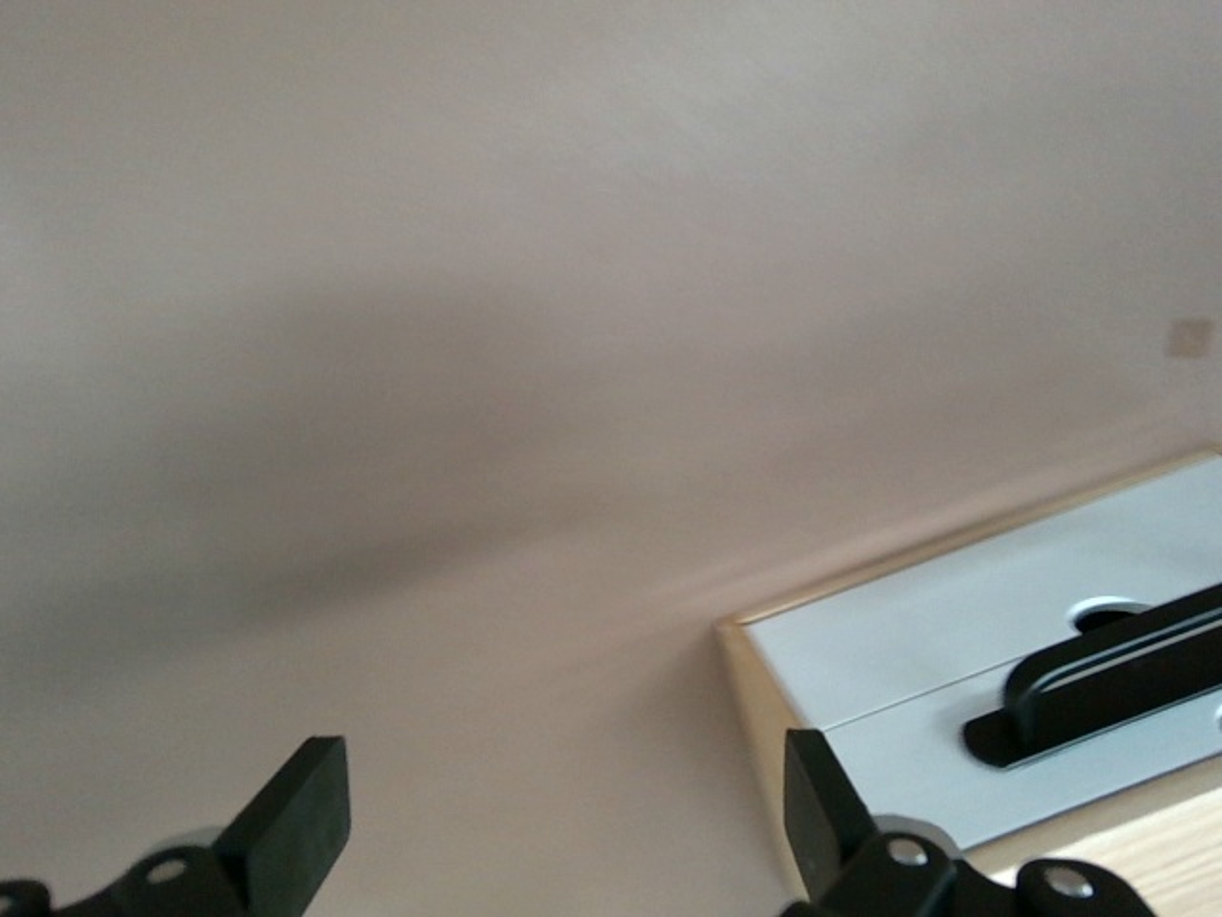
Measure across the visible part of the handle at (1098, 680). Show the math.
True size ~ 3.8 cm
Edges: (1082, 635), (1116, 726)
Size in the image = sqrt((1116 - 1082)**2 + (726 - 635)**2) = 97 px
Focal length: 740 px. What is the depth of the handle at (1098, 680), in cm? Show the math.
Distance from the camera = focal length * true size / size in the image = 740 * 3.8 / 97 = 29.0 cm
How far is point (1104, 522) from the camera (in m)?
0.43
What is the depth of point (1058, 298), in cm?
41.8
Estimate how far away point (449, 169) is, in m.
0.34
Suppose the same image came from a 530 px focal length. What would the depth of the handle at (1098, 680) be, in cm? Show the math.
Distance from the camera = focal length * true size / size in the image = 530 * 3.8 / 97 = 20.8 cm
